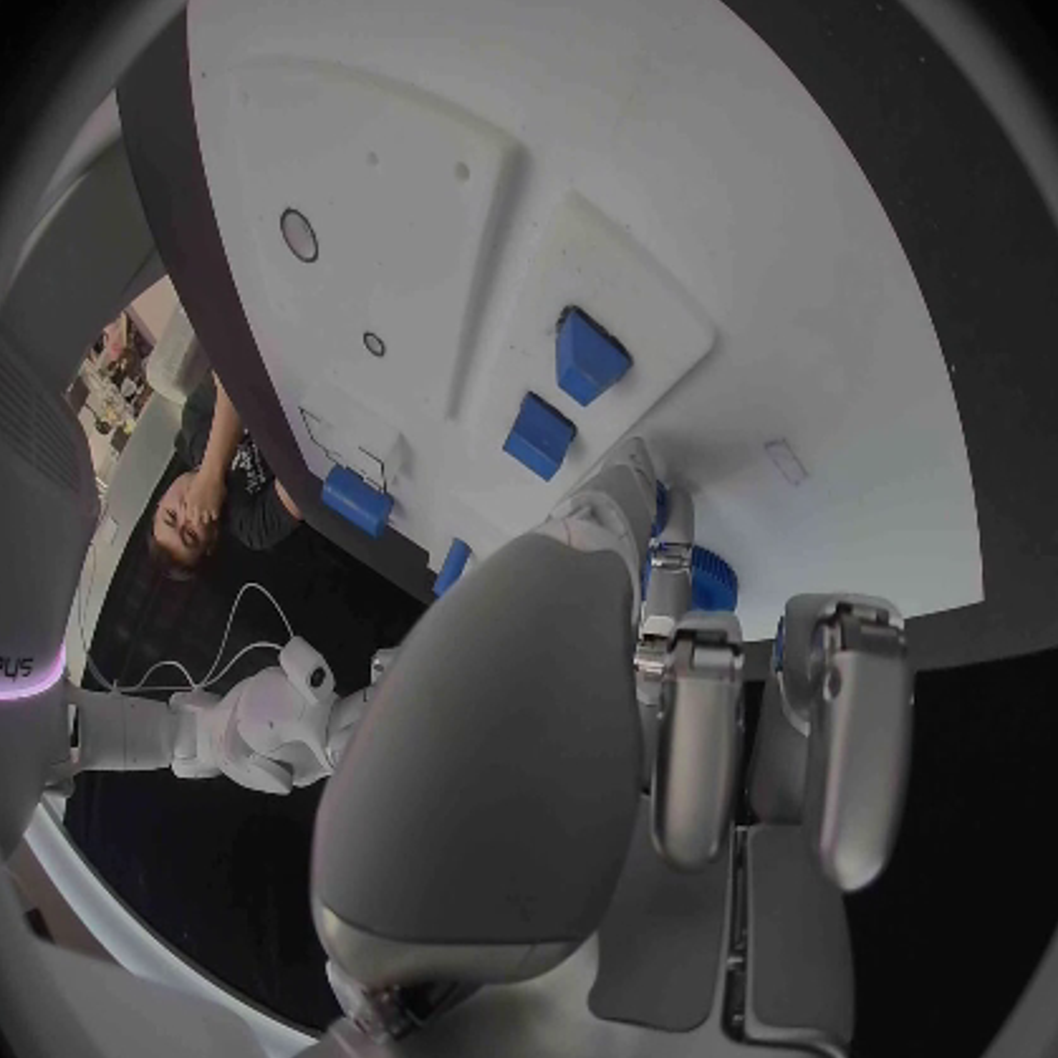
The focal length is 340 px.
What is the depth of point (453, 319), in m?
0.103
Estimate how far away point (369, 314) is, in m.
0.112
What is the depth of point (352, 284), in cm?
10.1
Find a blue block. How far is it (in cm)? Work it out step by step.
Pixel: (589, 359)
Edge pixels: (559, 338), (612, 385)
Size in the image = √((612 - 559)² + (385 - 338)²) = 71 px
Actual size ≈ 1.8 cm
Depth = focal length · actual size / size in the image = 340 · 1.8 / 71 = 8.6 cm
